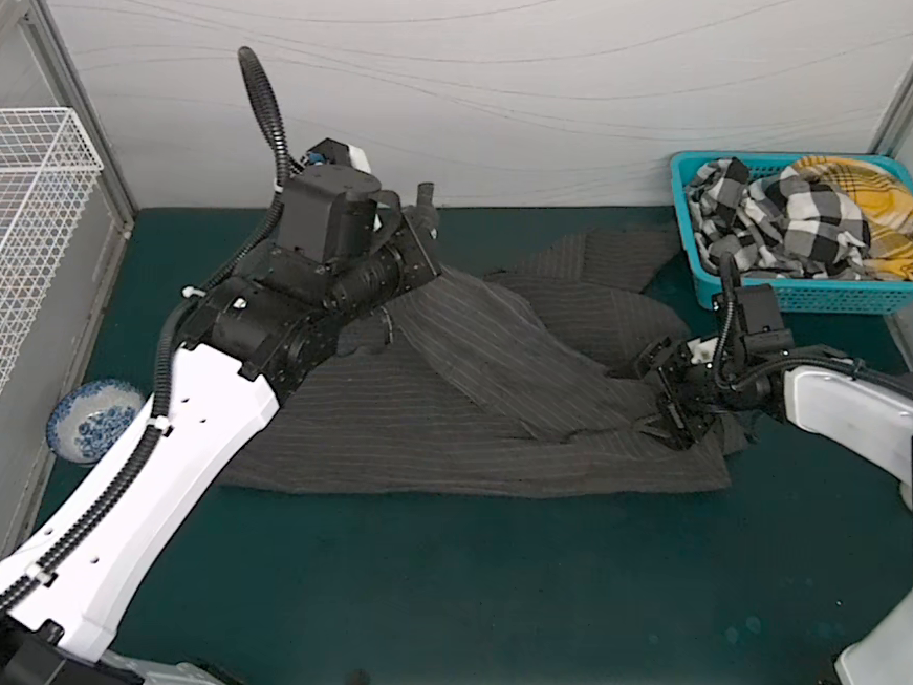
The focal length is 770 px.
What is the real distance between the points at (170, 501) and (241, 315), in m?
0.124
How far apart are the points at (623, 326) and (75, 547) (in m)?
0.797
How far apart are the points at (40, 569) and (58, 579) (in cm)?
1.4
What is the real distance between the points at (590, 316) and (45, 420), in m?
0.720
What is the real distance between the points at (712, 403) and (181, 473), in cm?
56.1
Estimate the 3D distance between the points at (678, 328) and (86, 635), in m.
0.849
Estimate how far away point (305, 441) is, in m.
0.963
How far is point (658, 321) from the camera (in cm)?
108.0
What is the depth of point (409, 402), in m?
1.002
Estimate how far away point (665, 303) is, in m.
1.107
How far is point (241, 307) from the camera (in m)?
0.511
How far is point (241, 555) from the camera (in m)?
0.936
